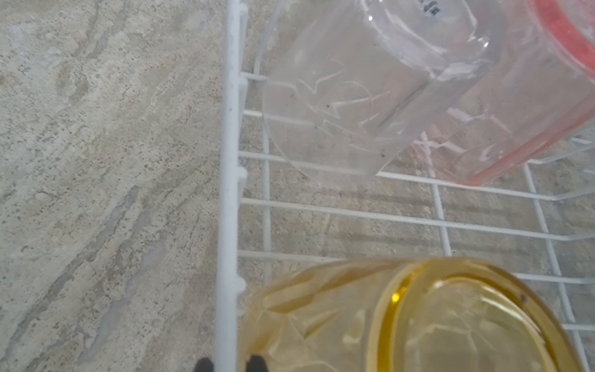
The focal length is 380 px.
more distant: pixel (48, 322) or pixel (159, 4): pixel (159, 4)
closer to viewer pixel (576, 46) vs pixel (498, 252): pixel (576, 46)
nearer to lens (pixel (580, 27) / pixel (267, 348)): pixel (267, 348)
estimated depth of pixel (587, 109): 7.9 inches
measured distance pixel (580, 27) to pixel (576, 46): 0.5 inches
